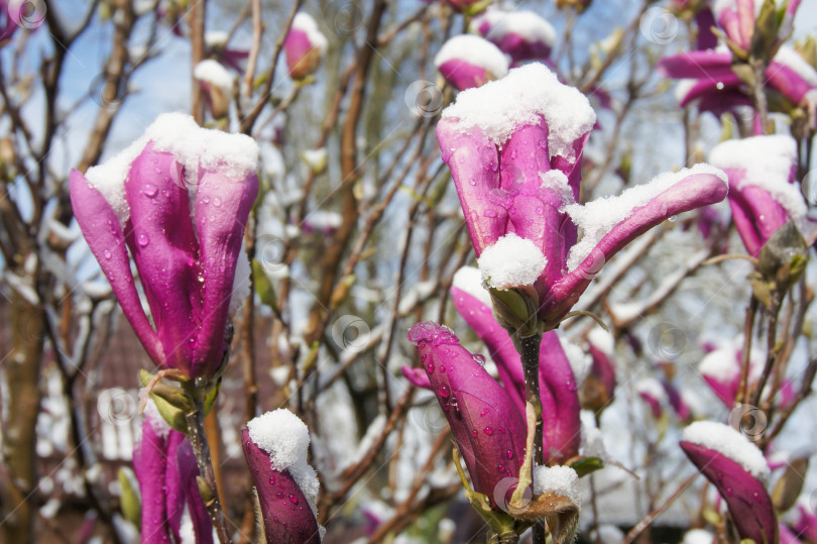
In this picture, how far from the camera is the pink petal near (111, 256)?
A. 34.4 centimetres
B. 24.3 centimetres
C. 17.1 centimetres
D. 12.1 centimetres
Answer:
A. 34.4 centimetres
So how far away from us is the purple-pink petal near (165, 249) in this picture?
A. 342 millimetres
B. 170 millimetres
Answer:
A. 342 millimetres
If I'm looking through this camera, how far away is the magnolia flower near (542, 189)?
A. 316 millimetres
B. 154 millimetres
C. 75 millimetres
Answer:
A. 316 millimetres
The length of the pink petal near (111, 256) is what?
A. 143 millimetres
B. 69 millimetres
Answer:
B. 69 millimetres
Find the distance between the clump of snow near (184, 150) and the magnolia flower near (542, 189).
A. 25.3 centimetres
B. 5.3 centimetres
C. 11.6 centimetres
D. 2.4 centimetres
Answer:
C. 11.6 centimetres
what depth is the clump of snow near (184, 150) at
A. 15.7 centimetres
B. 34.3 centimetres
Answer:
B. 34.3 centimetres
